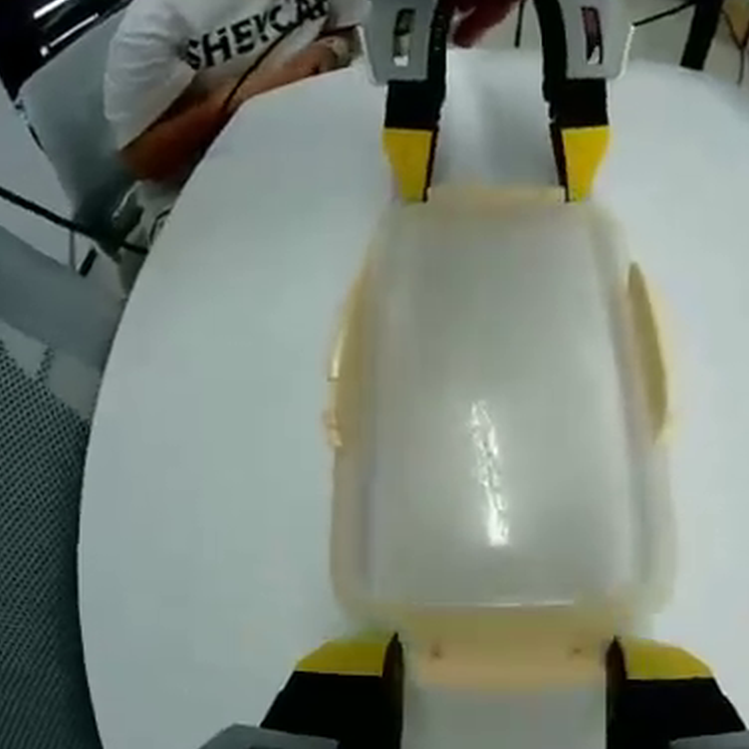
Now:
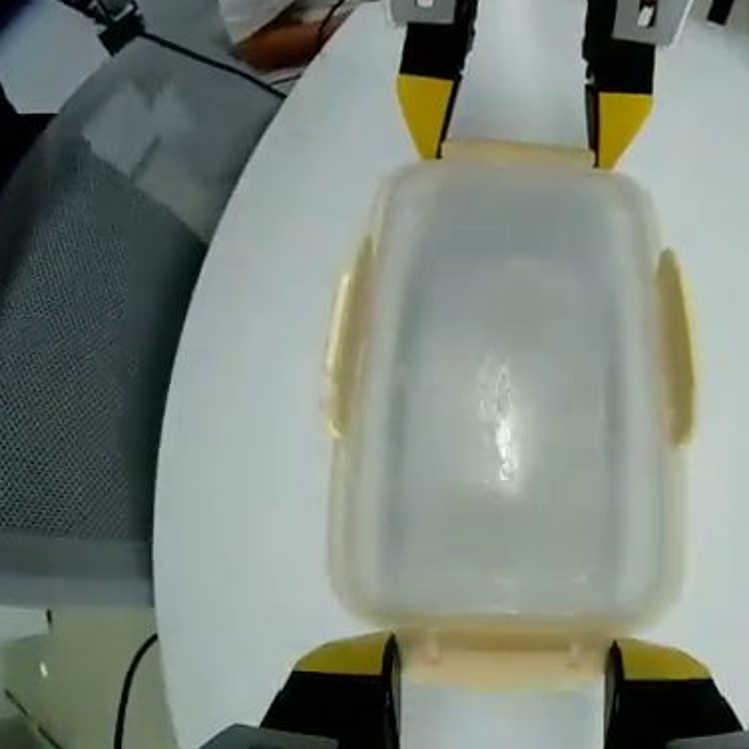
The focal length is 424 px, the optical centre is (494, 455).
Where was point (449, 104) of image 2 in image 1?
moved
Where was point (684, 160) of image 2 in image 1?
out of view
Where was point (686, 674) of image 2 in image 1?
on the gripper
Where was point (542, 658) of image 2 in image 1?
moved
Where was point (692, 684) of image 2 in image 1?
on the gripper
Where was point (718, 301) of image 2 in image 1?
out of view
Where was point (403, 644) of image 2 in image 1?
on the gripper
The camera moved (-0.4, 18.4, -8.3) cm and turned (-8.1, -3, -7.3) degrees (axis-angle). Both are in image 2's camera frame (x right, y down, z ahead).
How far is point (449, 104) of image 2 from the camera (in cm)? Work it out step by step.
Same point in image 1: it moved, so can't triangulate
Depth ≈ 11.5 cm
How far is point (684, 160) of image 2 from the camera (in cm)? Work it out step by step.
Same point in image 1: out of view, so can't triangulate
Depth ≈ 22.1 cm
